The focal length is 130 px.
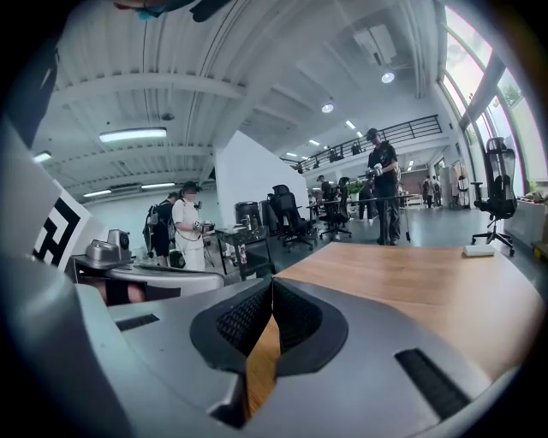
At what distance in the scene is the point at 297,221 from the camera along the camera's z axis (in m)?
1.98

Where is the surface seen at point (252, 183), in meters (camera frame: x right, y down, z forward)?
(-0.620, -0.889, 3.448)

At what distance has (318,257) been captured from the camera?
67.5cm

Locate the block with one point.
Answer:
(477, 251)

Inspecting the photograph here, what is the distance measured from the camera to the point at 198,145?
258.2cm

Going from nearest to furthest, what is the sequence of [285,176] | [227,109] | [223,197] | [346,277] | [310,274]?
[346,277] < [310,274] < [227,109] < [223,197] < [285,176]

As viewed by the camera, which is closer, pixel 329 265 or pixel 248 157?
pixel 329 265

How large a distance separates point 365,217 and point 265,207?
295.5 centimetres

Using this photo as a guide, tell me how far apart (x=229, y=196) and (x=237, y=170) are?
819mm

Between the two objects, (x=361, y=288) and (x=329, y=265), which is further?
(x=329, y=265)

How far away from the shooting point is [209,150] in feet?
8.94

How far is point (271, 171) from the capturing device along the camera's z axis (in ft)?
13.31

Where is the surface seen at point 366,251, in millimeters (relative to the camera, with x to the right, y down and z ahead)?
(508, 195, 611)

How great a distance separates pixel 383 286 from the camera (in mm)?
319

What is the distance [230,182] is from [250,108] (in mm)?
1737

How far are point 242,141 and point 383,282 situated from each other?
4.10 metres

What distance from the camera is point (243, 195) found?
10.501ft

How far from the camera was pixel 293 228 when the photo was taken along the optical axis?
6.552 ft
